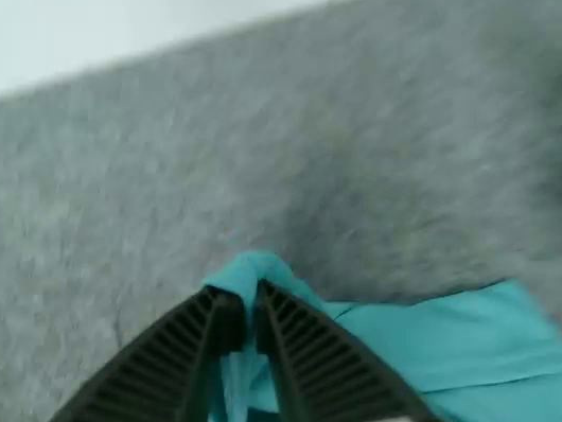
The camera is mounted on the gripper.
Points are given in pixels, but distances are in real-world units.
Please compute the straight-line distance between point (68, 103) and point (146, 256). Approximately 6 inches.
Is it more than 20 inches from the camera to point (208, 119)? nope
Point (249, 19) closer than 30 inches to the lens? yep
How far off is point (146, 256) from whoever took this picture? 13 inches.
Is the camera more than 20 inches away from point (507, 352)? nope
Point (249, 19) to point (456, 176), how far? It comes to 8 inches.
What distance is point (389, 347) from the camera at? Looks like 11 inches.
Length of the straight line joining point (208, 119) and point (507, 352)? Close to 10 inches.
